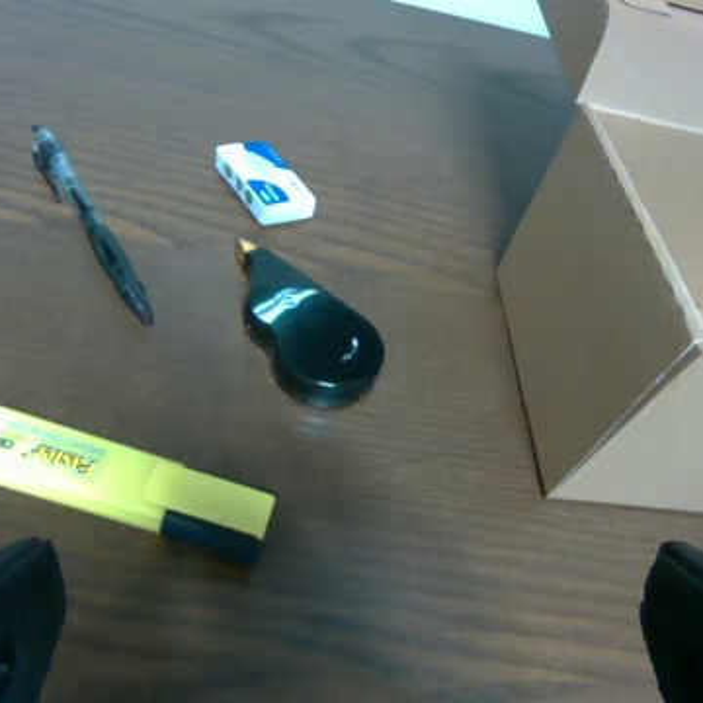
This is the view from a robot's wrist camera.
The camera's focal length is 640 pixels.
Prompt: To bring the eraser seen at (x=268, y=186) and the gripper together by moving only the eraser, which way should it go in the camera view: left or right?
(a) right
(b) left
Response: (a) right

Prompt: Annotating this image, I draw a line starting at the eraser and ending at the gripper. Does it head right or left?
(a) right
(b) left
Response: (a) right

